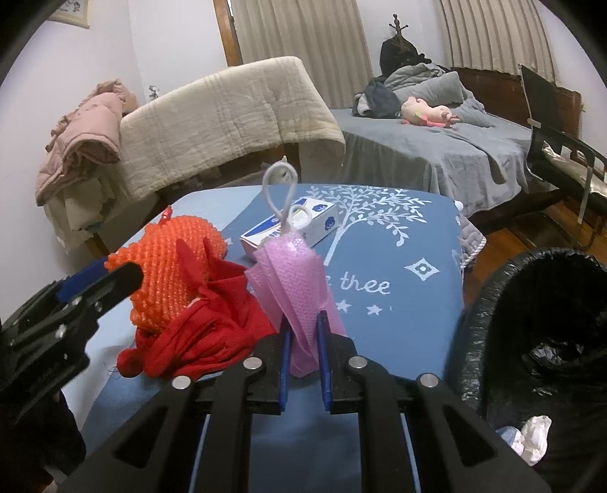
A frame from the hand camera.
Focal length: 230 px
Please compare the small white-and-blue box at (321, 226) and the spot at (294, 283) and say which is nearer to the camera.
The spot at (294, 283).
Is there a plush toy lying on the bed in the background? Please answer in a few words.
Yes, there is.
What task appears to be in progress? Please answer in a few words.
Gripping a pink, looped item above the table
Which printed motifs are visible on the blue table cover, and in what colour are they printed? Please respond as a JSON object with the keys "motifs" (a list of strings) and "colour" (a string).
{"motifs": ["tree with leaves", "stars", "diamond", "lettering"], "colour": "white"}
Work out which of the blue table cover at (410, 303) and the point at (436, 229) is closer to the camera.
The blue table cover at (410, 303).
